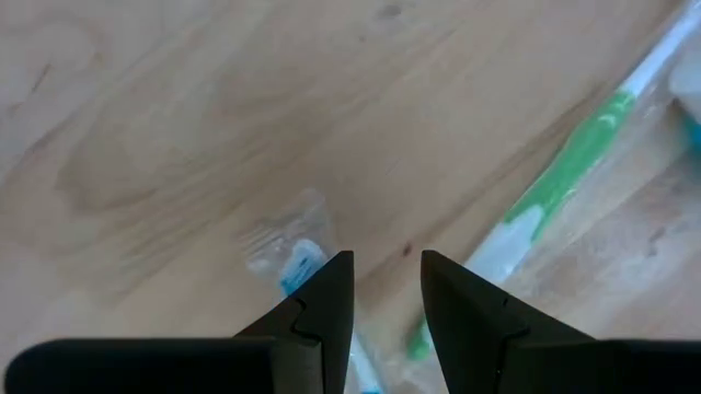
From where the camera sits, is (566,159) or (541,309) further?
(541,309)

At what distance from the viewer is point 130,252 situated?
0.341 feet

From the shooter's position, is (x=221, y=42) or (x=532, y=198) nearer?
(x=221, y=42)

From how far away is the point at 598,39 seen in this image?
119 mm

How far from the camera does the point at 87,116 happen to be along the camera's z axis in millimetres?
92

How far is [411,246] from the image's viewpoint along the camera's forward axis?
4.89 inches

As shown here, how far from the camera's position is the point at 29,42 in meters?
0.086

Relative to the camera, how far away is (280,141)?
10.5cm

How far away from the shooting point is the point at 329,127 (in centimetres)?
10.7

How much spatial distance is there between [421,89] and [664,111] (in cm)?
9.9

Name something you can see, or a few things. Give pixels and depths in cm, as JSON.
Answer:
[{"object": "blue wrapped brush", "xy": [292, 263], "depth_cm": 11.6}]

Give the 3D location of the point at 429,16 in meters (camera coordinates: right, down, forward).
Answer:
(0.023, -0.055, 0.105)

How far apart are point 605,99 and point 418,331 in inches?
4.22

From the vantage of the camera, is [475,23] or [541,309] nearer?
[475,23]

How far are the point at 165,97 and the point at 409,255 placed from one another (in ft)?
0.294

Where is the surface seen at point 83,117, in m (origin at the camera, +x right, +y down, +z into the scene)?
(-0.071, -0.022, 0.092)

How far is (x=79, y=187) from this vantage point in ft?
0.316

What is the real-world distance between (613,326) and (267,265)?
0.156 m
